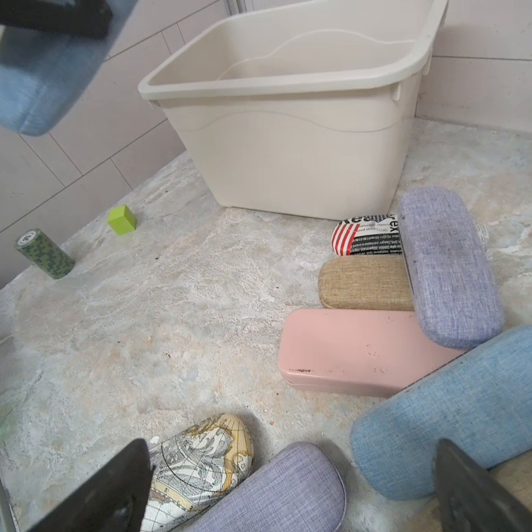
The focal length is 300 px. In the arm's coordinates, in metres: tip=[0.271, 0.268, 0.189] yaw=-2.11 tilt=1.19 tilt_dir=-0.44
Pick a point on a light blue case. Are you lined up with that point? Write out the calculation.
Light blue case: pixel (473, 410)
Spot straight below the gripper: (337, 511)
Offset right in the image ≈ 0.097 m
Offset up in the image ≈ 0.045 m
Image right, in the arm's axes = (cos(yaw), sin(yaw)) = (cos(-2.11), sin(-2.11)) = (-0.513, -0.858)
Image up, in the arm's axes = (-sin(yaw), cos(yaw)) = (0.858, -0.513)
Move = offset right · image right + offset up · image up = 0.097 · (-0.513, -0.858) + 0.045 · (0.858, -0.513) = (-0.011, -0.106) m
Goal = tip + move = (0.271, 0.268) + (-0.011, -0.106) = (0.260, 0.162) m
Length of the move = √((-0.011)² + (-0.106)²) = 0.107 m
Lined up (within 0.02 m)? 0.107 ≥ 0.02, so no
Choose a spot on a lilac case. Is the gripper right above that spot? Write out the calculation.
Lilac case: pixel (279, 488)
Spot straight below the gripper: (337, 511)
Offset right in the image ≈ -0.040 m
Offset up in the image ≈ 0.012 m
Image right, in the arm's axes = (cos(yaw), sin(yaw)) = (cos(-2.11), sin(-2.11)) = (-0.513, -0.858)
Image up, in the arm's axes = (-sin(yaw), cos(yaw)) = (0.858, -0.513)
Move = offset right · image right + offset up · image up = -0.040 · (-0.513, -0.858) + 0.012 · (0.858, -0.513) = (0.031, 0.028) m
Goal = tip + move = (0.271, 0.268) + (0.031, 0.028) = (0.302, 0.296) m
Length of the move = √(0.031² + 0.028²) = 0.042 m
Lined up (within 0.02 m)? 0.042 ≥ 0.02, so no
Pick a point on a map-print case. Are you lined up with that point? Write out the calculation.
Map-print case: pixel (197, 464)
Spot straight below the gripper: (337, 511)
Offset right in the image ≈ -0.108 m
Offset up in the image ≈ 0.029 m
Image right, in the arm's axes = (cos(yaw), sin(yaw)) = (cos(-2.11), sin(-2.11)) = (-0.513, -0.858)
Image up, in the arm's axes = (-sin(yaw), cos(yaw)) = (0.858, -0.513)
Move = offset right · image right + offset up · image up = -0.108 · (-0.513, -0.858) + 0.029 · (0.858, -0.513) = (0.080, 0.078) m
Goal = tip + move = (0.271, 0.268) + (0.080, 0.078) = (0.351, 0.346) m
Length of the move = √(0.080² + 0.078²) = 0.112 m
Lined up (within 0.02 m)? 0.112 ≥ 0.02, so no
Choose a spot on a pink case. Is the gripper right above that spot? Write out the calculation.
Pink case: pixel (354, 350)
Spot straight below the gripper: (337, 511)
Offset right in the image ≈ 0.027 m
Offset up in the image ≈ 0.107 m
Image right, in the arm's axes = (cos(yaw), sin(yaw)) = (cos(-2.11), sin(-2.11)) = (-0.513, -0.858)
Image up, in the arm's axes = (-sin(yaw), cos(yaw)) = (0.858, -0.513)
Move = offset right · image right + offset up · image up = 0.027 · (-0.513, -0.858) + 0.107 · (0.858, -0.513) = (0.078, -0.078) m
Goal = tip + move = (0.271, 0.268) + (0.078, -0.078) = (0.349, 0.190) m
Length of the move = √(0.078² + (-0.078)²) = 0.110 m
Lined up (within 0.02 m)? 0.110 ≥ 0.02, so no
